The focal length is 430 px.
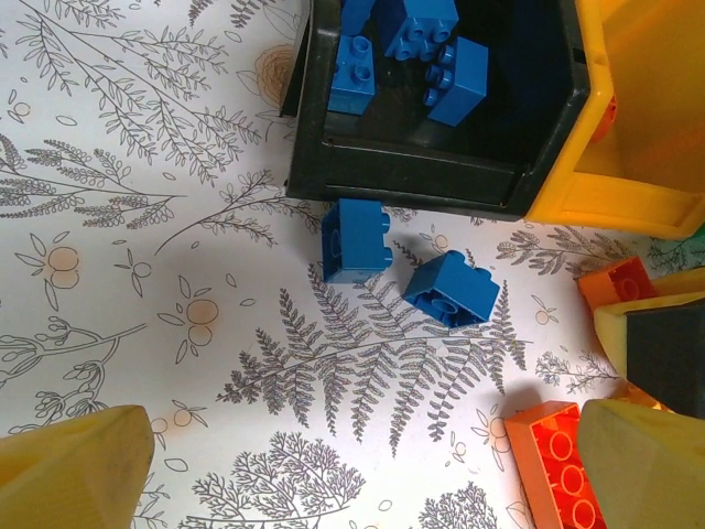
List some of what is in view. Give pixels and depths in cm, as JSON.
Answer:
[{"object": "black bin", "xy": [408, 165], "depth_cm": 18.6}]

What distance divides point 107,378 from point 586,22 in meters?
0.252

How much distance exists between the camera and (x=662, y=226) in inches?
9.55

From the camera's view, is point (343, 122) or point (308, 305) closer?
point (308, 305)

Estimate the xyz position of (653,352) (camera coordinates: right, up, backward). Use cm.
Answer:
(13.8, -4.0, -19.7)

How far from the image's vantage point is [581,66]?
18.1 centimetres

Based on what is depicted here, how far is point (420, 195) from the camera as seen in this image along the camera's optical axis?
0.195 meters

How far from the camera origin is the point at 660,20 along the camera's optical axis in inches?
10.62

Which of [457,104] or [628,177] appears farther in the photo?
[628,177]

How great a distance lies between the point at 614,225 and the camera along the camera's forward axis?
0.234 metres

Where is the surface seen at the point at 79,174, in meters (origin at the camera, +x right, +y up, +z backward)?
(-0.118, 0.038, -0.181)

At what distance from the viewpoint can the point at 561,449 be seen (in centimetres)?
20.2

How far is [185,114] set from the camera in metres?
0.202

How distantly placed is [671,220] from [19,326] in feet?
1.061

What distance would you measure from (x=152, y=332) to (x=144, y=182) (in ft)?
0.217

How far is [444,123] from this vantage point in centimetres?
24.6

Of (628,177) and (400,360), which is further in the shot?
(628,177)

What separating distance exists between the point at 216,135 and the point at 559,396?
0.224 meters
